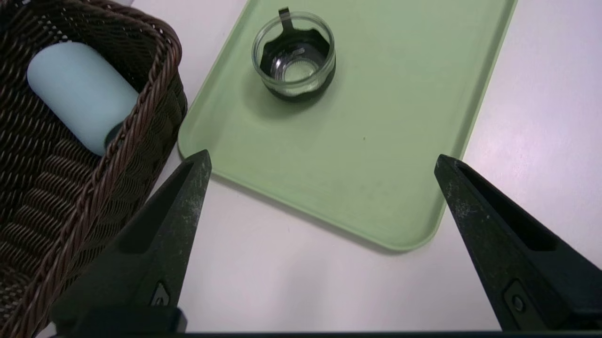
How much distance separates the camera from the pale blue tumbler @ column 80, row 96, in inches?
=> 10.5
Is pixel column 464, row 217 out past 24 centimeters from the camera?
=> No.
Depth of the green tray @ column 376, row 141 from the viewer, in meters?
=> 0.292
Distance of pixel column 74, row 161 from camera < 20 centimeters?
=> No.
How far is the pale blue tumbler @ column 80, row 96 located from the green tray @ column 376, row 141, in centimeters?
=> 27.3
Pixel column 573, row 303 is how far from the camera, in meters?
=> 0.062
